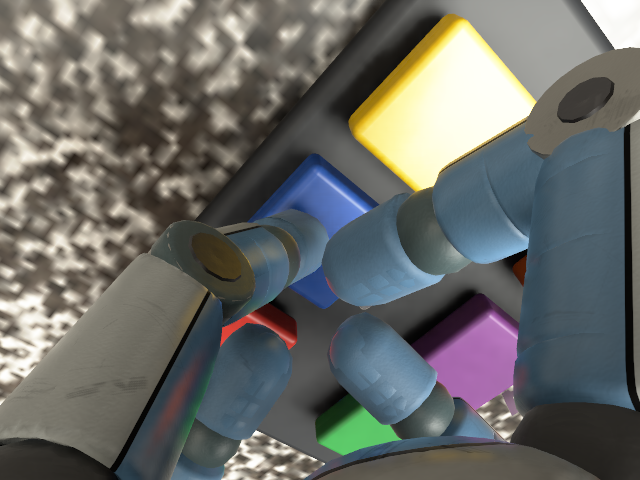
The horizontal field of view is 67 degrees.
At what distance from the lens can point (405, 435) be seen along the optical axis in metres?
0.129

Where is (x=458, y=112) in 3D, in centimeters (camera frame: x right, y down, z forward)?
(4.1, -3.7, 14.1)

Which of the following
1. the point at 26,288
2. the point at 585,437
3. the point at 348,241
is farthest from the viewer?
the point at 26,288

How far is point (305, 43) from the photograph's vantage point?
15.6cm

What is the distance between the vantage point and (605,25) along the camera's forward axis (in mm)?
159

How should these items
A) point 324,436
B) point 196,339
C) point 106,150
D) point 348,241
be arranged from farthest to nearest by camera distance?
point 324,436 > point 106,150 > point 348,241 > point 196,339

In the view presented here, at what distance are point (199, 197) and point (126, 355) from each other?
12.4cm

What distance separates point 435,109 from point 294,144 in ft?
0.155

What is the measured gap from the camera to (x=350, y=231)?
0.363 feet

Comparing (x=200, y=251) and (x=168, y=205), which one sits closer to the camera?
(x=200, y=251)

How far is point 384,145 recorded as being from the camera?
145 millimetres

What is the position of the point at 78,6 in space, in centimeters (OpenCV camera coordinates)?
(-7.3, -7.0, 14.6)

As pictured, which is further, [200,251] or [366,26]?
[366,26]

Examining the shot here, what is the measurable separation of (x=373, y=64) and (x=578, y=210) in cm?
10.1

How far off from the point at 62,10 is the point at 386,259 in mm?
125

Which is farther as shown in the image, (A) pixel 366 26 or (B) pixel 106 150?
(B) pixel 106 150

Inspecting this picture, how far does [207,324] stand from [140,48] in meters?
0.111

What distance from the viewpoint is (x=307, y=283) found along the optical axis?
0.577 ft

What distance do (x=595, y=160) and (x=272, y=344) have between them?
0.090 metres

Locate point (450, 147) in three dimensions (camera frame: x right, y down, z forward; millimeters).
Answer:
(40, -28, 147)

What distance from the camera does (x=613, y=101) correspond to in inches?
2.77

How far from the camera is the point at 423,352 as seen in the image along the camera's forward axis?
0.654 ft

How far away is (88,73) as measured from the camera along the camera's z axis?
0.156m
